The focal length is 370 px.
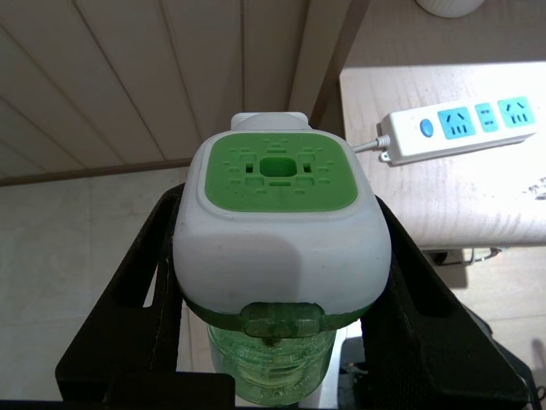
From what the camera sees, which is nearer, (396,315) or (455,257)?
(396,315)

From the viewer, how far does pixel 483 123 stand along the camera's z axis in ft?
1.362

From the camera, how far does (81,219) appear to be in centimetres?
113.7

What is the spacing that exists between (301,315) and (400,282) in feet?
0.087

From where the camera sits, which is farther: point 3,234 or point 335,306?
point 3,234

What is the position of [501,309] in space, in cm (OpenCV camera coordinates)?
(69.4, 32.0, 119.0)

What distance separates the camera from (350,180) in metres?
0.093

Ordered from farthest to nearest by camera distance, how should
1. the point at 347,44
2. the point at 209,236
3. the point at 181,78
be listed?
the point at 181,78 → the point at 347,44 → the point at 209,236

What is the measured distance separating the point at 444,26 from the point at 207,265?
1.699ft

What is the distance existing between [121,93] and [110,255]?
0.581 m

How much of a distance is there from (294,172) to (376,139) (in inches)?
13.61

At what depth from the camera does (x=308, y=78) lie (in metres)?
0.558

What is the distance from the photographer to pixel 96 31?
572mm

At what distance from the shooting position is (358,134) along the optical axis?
17.08 inches

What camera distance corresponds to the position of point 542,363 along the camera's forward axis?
1.164 metres

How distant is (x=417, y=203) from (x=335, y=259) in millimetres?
369

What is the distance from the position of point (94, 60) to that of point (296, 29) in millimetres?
360

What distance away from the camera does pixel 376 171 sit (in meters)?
0.423

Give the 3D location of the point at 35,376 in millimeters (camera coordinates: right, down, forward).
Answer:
(-727, 523, 1044)

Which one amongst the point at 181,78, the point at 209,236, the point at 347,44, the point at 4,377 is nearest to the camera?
the point at 209,236

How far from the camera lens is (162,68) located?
68.0cm

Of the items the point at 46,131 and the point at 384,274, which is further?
the point at 46,131

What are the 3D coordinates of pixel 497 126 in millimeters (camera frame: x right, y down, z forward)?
(236, -83, 415)
